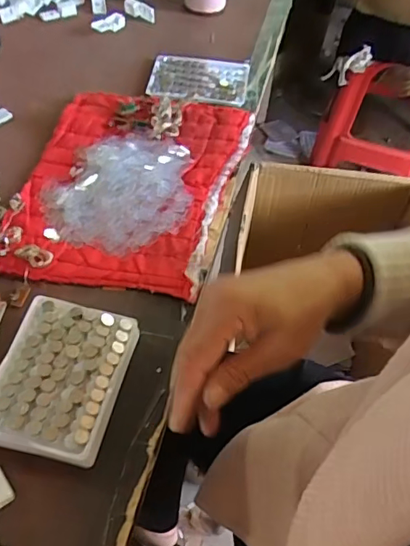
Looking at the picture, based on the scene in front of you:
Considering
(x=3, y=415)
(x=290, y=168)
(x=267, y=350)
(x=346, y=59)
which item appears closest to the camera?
(x=267, y=350)

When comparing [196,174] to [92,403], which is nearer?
[92,403]

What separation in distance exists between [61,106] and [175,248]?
0.984 feet

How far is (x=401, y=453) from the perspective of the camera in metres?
0.20

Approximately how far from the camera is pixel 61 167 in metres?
0.58

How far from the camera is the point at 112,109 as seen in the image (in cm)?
63.2

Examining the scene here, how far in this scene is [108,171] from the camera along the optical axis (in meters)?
0.56

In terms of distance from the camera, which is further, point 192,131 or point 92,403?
point 192,131

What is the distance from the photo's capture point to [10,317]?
45.6 cm

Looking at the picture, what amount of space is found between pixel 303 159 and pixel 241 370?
1682 millimetres

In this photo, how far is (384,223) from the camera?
101.4 centimetres

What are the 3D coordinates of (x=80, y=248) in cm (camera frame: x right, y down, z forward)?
(-12.7, -2.3, 50.6)

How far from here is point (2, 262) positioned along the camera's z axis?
48.2 centimetres

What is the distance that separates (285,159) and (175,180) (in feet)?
4.36

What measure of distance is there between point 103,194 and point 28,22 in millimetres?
419

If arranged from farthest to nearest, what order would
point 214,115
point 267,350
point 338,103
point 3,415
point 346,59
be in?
point 338,103
point 346,59
point 214,115
point 3,415
point 267,350

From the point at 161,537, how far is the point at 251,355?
63.2cm

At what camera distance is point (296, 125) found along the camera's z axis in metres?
1.90

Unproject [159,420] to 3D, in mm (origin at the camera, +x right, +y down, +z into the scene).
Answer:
(-38, 124, 402)

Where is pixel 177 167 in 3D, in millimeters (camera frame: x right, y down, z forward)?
(-32, -118, 586)

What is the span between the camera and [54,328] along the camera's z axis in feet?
1.36

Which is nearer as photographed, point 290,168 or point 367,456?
point 367,456

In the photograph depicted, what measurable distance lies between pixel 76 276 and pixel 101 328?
91 millimetres
